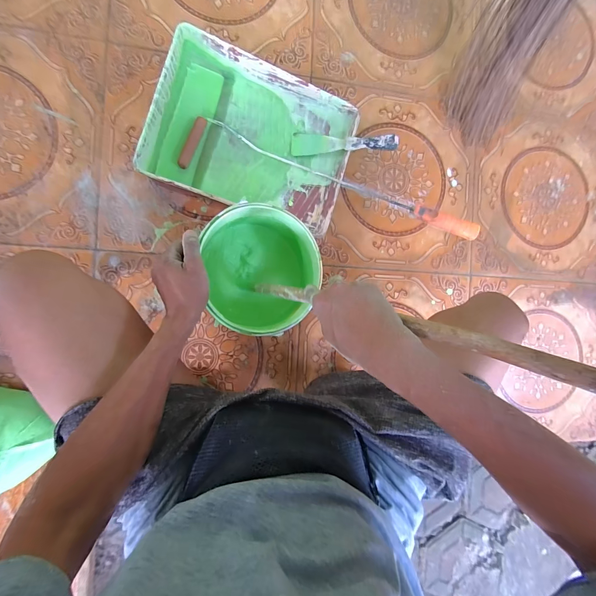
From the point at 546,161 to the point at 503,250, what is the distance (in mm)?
265

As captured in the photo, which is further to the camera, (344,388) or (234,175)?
(234,175)

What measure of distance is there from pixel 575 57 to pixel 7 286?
1271mm

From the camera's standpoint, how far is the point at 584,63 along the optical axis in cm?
74.6

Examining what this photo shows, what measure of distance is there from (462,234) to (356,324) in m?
0.424

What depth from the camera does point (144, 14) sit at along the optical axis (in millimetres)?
573

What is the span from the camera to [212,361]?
0.589 meters

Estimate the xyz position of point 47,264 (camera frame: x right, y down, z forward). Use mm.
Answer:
(-283, -38, 326)

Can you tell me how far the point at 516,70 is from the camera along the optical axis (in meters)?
0.603

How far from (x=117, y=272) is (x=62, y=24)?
1.570 feet

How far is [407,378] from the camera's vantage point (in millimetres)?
251

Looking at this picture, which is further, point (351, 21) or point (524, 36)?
point (351, 21)

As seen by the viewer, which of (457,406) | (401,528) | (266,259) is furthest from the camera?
(266,259)

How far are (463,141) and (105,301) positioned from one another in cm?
80.2

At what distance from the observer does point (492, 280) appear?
2.263 ft

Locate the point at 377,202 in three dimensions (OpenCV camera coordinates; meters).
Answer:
(0.177, -0.214, 0.646)

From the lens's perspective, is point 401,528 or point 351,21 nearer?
point 401,528

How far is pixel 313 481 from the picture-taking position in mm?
275

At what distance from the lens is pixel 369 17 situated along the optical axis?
64.8 cm

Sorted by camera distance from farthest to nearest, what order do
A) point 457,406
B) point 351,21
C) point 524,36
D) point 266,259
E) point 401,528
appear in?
point 351,21, point 524,36, point 266,259, point 401,528, point 457,406

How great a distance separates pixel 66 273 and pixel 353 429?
0.389 meters

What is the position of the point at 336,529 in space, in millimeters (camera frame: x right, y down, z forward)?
(34, 206, 257)

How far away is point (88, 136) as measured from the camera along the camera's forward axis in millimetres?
555
